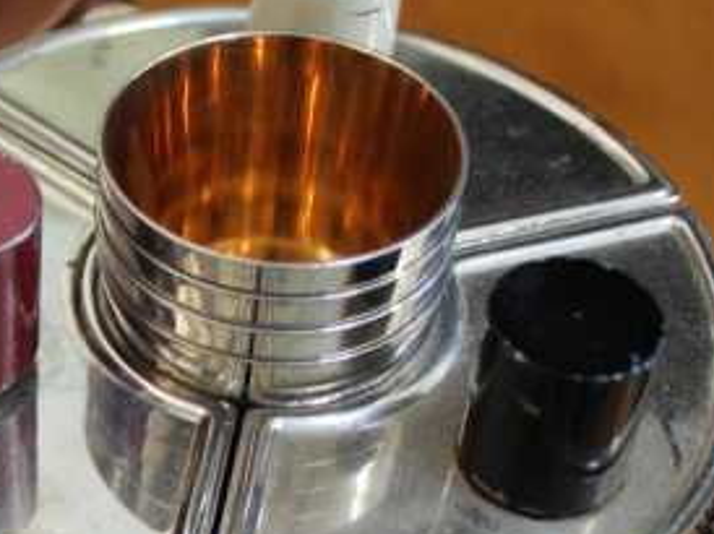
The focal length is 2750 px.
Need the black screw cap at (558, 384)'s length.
1.0 inches
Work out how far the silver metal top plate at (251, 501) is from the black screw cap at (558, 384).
1.3 inches
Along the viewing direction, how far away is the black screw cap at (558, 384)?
10.5 inches
